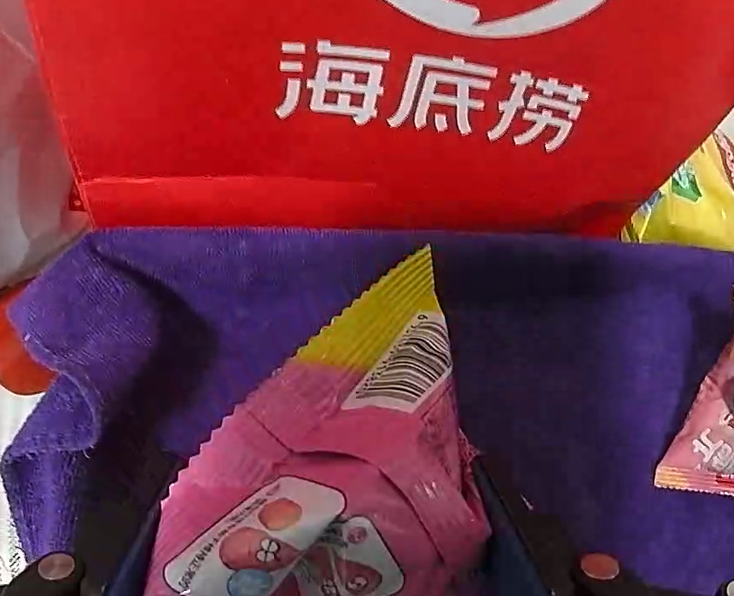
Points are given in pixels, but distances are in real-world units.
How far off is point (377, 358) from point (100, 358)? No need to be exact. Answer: About 8 centimetres, straight-line.
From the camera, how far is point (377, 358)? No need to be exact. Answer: Estimated at 11 centimetres.
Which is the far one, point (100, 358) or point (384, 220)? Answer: I'd go with point (384, 220).
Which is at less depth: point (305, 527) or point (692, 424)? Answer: That would be point (305, 527).
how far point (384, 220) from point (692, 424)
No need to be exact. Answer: 16 centimetres or so.
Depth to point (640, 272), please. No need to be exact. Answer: About 22 centimetres.
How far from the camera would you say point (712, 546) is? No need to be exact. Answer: It's about 18 centimetres away.
